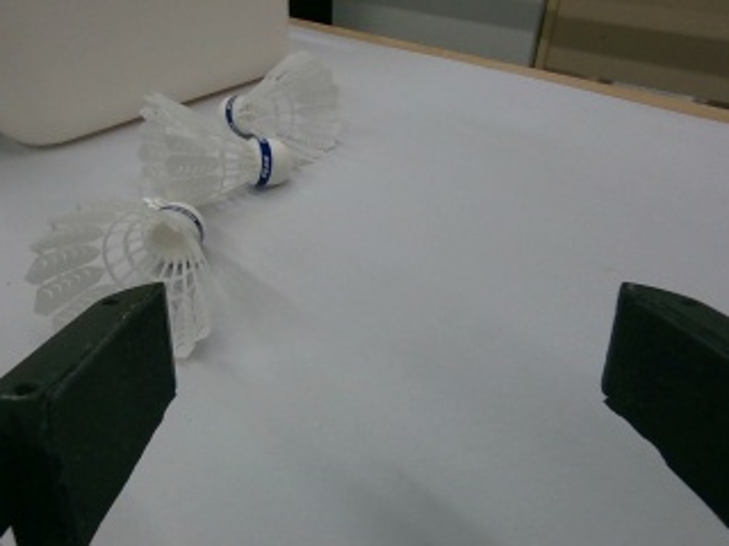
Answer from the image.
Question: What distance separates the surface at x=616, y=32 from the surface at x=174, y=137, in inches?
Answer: Roughly 55 inches

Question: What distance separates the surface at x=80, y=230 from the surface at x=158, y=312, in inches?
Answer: Roughly 5 inches

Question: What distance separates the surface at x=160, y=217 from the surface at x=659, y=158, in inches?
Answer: Roughly 12 inches

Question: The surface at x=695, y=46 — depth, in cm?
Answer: Roughly 119 centimetres

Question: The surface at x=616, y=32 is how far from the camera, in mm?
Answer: Roughly 1281 millimetres

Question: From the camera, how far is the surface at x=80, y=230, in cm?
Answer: Roughly 18 centimetres

